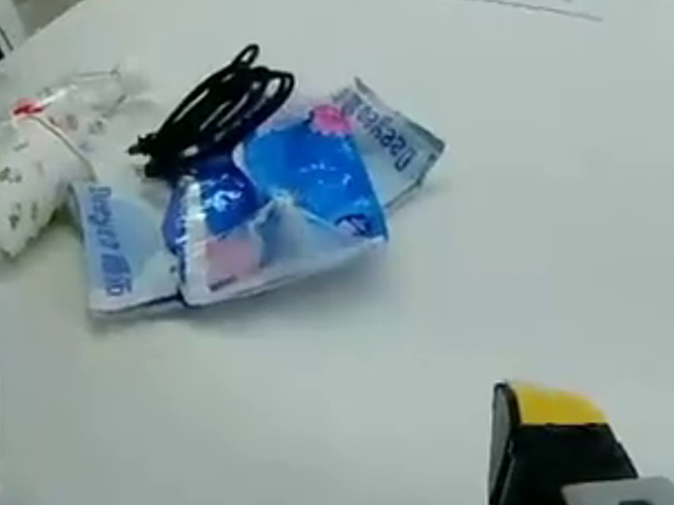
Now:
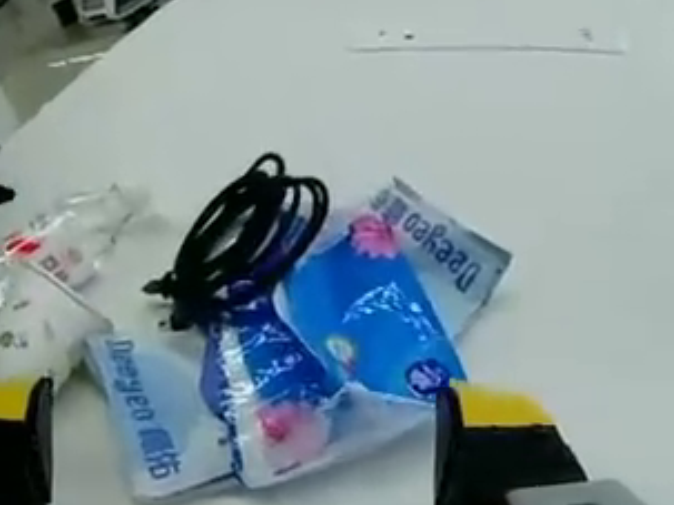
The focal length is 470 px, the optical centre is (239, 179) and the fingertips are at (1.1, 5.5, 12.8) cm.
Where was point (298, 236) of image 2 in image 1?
[260, 108]
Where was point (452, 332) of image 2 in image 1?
[384, 200]
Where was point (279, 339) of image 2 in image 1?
[234, 185]
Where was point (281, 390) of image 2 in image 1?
[229, 228]
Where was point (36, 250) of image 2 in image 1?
[40, 112]
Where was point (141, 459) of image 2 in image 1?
[100, 278]
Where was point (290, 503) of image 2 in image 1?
[224, 326]
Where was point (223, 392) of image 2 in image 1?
[180, 230]
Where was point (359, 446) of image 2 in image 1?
[288, 273]
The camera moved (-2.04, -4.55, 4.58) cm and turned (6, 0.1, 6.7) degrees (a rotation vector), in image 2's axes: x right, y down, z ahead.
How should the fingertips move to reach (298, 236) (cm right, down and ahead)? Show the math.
Match in image 1: (260, 108)
Lens distortion: small
Corrected for the turn = (260, 108) rotated by (-6, -0.1, -6.7) degrees = (253, 156)
Parallax in y = 156 - 236 = -80 px
Pixels from centre = 156 - 179 = -23 px
Depth = (focal length * move down - pixels from centre * move ahead) / parallax = (470 * (-4.55) - (-23) * 4.58) / (-80) = (-2138.5 - (-105.34)) / (-80) = -2033.16 / (-80) = 25.4 cm
Right of the camera = (x - centre x) * depth / focal length = (298 - 239) * 25.4 / 470 = 3.2 cm
Down from the camera = (y - centre y) * depth / focal length = (236 - 179) * 25.4 / 470 = 3.1 cm
From the fingertips = (right, down, depth) - fingertips = (3.2, 3.1, 25.4) - (1.1, 5.5, 12.8) = (2.1, -2.4, 12.6) cm
Is that point where the fingertips would close? no
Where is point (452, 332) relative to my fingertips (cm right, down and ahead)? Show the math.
Match in image 1: (384, 200)
Lens distortion: too large to triangulate
Depth by eye ~ 20.1 cm
Right of the camera ~ 10.3 cm
Down from the camera ~ 7.4 cm
From the fingertips = (right, down, depth) - fingertips = (10.3, 7.4, 20.1) - (1.1, 5.5, 12.8) = (9.2, 1.9, 7.3) cm
Is that point where the fingertips would close? no
